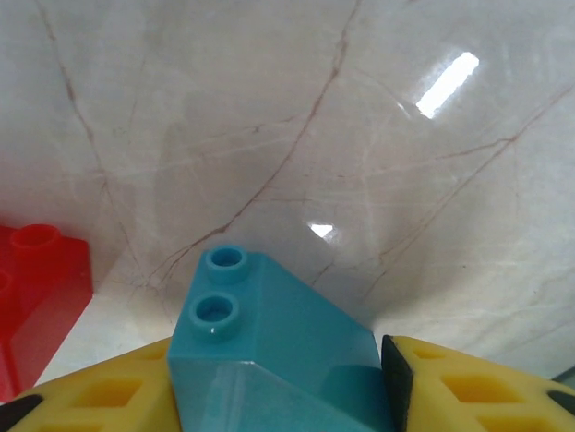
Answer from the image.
> Say the depth of the point at 242,409. Round it.
Around 3 inches
> What distance is the red brick at 32,300 from the camera at? Round it.
Around 3 inches
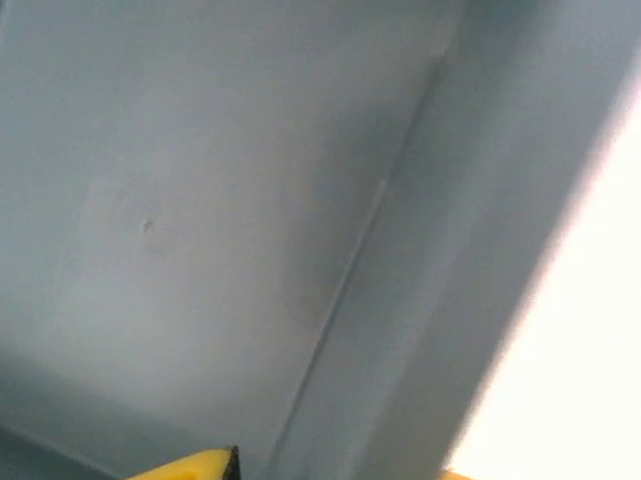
> Say the depth of the point at 369,142. Round it.
Around 7 inches
> What distance is the point at 372,204 from the camera at? Round it.
Around 7 inches
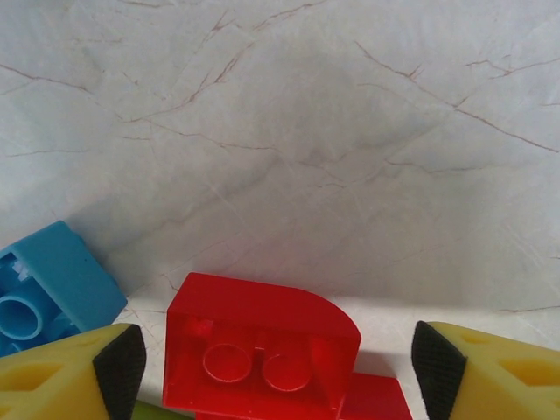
> Say the depth of the point at 538,381. Round it.
Around 3 inches
> What distance is the blue brick at 48,284 from the camera at? Round it.
Around 3 inches
